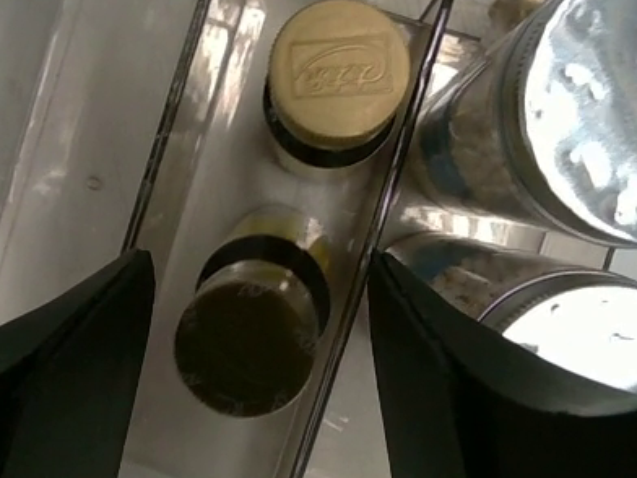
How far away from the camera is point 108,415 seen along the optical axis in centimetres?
11.3

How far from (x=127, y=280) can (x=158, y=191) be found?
159mm

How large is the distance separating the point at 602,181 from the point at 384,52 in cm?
4.9

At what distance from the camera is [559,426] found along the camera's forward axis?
4.9 cm

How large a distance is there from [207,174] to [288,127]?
0.508 feet

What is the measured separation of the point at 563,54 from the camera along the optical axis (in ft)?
0.40

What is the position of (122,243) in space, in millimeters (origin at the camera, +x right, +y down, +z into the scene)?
(-86, 2, 277)

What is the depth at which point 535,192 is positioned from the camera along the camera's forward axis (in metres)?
0.13

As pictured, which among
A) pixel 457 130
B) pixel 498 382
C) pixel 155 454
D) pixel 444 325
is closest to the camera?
pixel 498 382

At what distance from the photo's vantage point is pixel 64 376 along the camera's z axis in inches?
3.56

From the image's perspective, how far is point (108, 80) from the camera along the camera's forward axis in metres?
0.27

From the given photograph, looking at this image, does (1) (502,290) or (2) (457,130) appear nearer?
(1) (502,290)

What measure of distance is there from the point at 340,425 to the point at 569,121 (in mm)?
196

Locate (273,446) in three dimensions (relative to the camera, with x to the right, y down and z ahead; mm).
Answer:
(-20, 90, 284)

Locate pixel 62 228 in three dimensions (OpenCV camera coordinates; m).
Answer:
(-0.114, -0.005, 0.277)

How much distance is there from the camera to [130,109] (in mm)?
273

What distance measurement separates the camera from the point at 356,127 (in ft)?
0.39

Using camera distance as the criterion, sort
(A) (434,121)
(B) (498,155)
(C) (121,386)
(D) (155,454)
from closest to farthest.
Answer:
(C) (121,386)
(B) (498,155)
(A) (434,121)
(D) (155,454)

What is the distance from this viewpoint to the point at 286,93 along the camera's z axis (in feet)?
0.39

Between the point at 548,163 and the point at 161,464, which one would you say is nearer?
the point at 548,163

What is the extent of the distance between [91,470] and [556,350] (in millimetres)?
88

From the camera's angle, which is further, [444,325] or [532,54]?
[532,54]

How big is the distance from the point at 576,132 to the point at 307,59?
0.175 ft
